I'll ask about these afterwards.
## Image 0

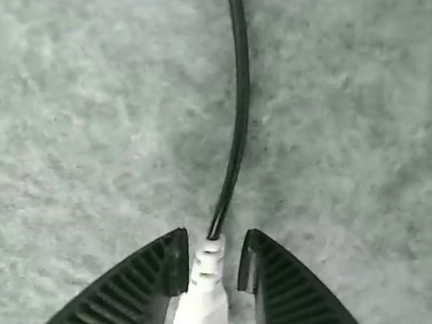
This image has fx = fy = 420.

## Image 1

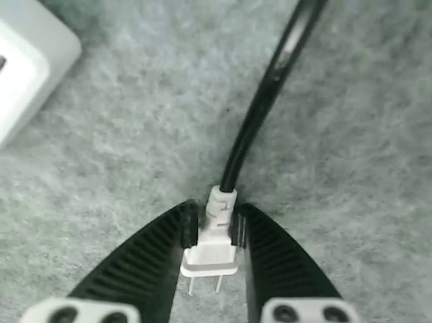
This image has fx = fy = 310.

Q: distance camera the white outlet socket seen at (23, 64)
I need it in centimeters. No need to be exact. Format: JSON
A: {"value_cm": 8}
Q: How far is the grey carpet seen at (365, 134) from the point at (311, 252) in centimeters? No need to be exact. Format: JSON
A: {"value_cm": 6}
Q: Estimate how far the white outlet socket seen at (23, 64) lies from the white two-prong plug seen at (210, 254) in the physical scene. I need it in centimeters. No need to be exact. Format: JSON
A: {"value_cm": 9}
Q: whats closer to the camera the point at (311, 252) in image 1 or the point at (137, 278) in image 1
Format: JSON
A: {"value": "point at (137, 278) in image 1"}
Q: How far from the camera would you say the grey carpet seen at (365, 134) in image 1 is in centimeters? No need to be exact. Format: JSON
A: {"value_cm": 10}
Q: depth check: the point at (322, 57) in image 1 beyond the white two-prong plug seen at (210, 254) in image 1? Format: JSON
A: {"value": false}
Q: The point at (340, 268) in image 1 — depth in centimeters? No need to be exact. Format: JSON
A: {"value_cm": 14}
